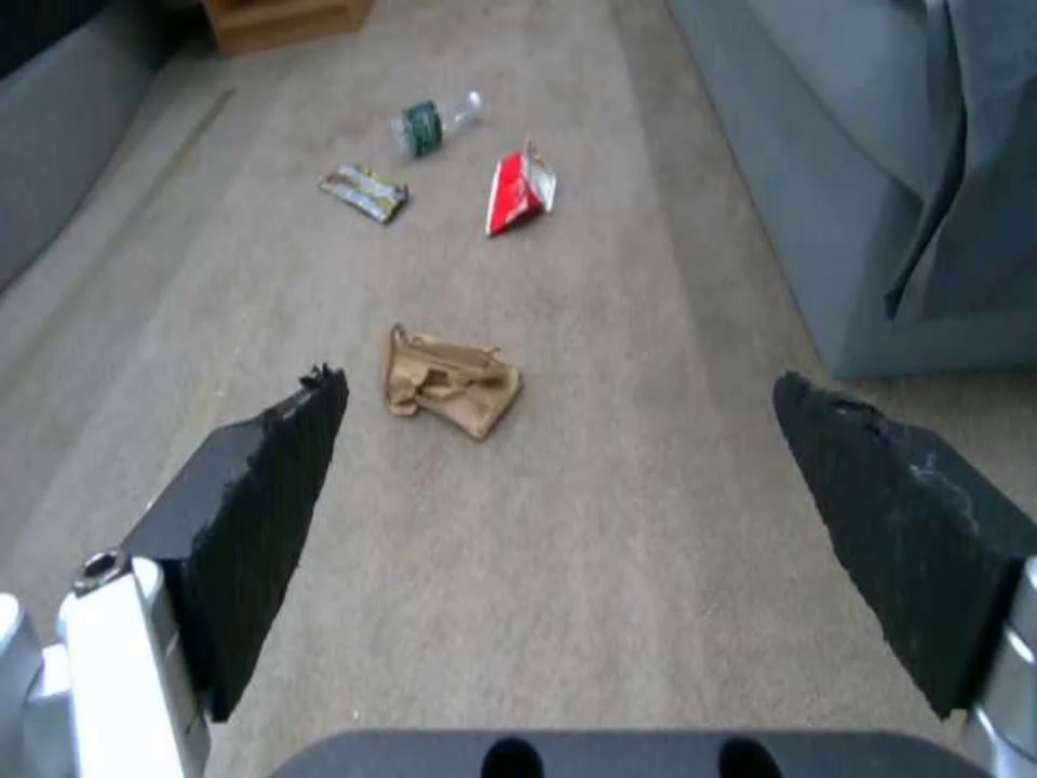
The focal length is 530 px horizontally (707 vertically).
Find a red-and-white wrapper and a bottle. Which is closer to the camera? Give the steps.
Red-and-white wrapper: pixel (524, 179), depth ≈ 79.3 cm
Bottle: pixel (422, 125), depth ≈ 92.9 cm
Comparison: 79.3 < 92.9
Closer to the camera: red-and-white wrapper
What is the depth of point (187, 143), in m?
1.165
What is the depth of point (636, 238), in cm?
72.9
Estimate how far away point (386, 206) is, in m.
0.861
